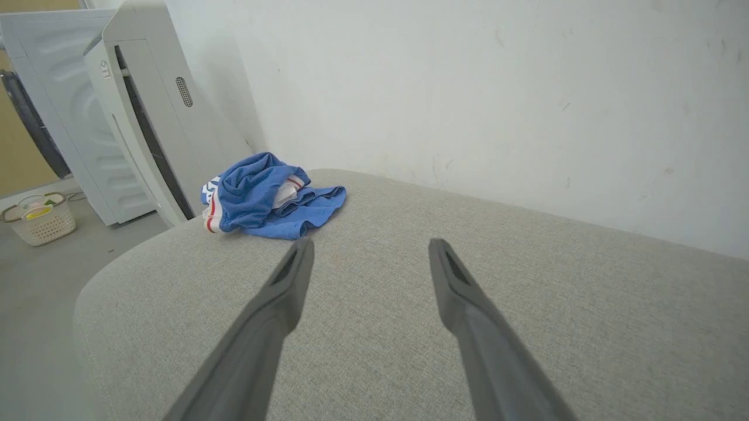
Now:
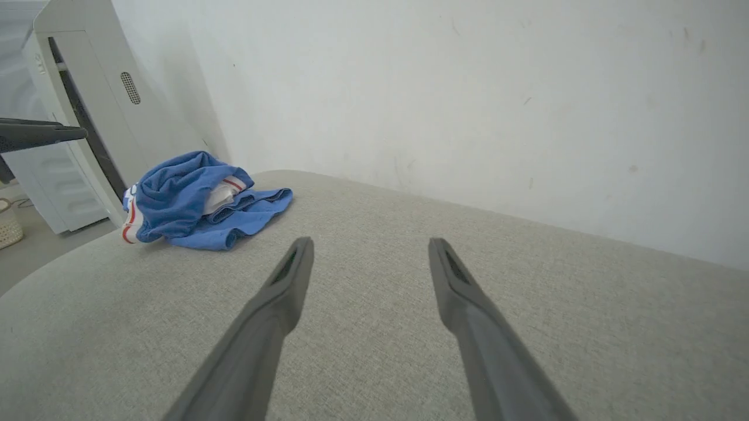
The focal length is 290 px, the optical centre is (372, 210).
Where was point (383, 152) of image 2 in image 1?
[421, 152]
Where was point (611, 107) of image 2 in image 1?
[648, 113]
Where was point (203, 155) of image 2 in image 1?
[269, 156]
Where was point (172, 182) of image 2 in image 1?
[247, 180]
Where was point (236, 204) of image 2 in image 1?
[300, 200]
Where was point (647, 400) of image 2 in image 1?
[680, 365]
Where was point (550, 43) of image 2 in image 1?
[590, 52]
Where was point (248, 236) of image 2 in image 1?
[316, 228]
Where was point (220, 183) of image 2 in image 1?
[285, 181]
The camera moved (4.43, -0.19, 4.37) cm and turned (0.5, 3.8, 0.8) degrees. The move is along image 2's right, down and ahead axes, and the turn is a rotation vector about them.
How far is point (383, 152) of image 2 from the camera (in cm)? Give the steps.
Same point in image 1: (421, 152)
Lens distortion: small
Corrected for the turn = (421, 152) rotated by (-0.5, -3.8, -0.8) degrees = (401, 155)
Parallax in x = 401 - 383 = 18 px
Pixels from centre = 401 - 372 = 29 px
Depth = (focal length * move right - pixels from centre * move ahead) / parallax = (290 * 4.43 - 29 * 4.37) / 18 = (1284.7 - 126.73) / 18 = 1157.97 / 18 = 64.3 cm
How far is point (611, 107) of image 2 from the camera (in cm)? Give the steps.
Same point in image 1: (648, 113)
Lens distortion: too large to triangulate
Depth ~ 37.3 cm
